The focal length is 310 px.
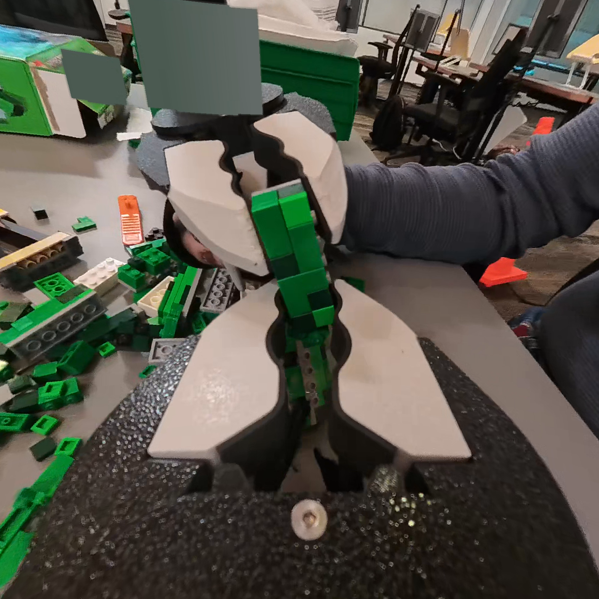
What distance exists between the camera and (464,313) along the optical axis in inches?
10.49

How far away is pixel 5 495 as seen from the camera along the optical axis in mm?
130

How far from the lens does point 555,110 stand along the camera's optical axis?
3817mm

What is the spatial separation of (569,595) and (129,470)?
0.07 meters

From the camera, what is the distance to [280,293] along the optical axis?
4.70 inches

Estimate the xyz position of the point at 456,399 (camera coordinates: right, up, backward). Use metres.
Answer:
(0.038, -0.025, -0.073)

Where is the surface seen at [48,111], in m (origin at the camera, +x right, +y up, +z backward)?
(-0.289, 0.215, -0.367)

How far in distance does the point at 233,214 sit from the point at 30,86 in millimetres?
424

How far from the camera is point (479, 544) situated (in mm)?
45

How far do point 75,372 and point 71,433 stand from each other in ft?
0.11

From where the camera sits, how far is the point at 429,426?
0.07 meters

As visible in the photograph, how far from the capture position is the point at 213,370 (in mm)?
82

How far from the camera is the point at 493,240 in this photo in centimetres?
30.7

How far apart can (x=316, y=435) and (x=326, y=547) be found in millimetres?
128

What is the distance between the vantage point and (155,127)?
0.16m

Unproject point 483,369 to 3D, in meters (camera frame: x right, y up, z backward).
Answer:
(0.136, -0.052, -0.222)

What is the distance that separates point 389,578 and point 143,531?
0.04 m

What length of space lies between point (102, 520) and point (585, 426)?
0.27m
